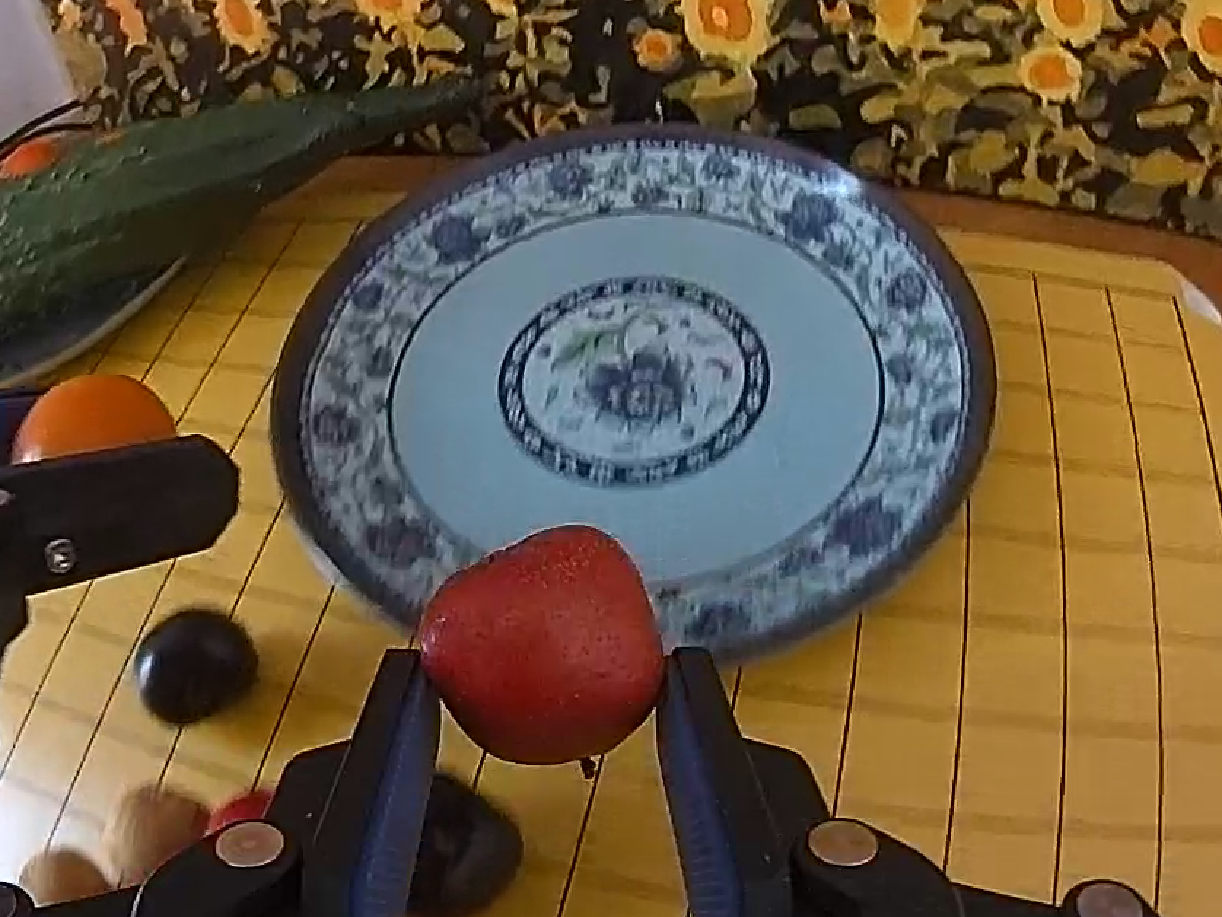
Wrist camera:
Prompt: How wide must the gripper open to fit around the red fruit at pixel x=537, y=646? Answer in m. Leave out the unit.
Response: 0.029

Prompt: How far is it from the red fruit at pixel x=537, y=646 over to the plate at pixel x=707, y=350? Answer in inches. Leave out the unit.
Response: 5.3

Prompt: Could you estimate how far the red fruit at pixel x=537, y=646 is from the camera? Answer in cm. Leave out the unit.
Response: 10.5

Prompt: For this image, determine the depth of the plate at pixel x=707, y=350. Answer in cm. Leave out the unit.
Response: 22.5

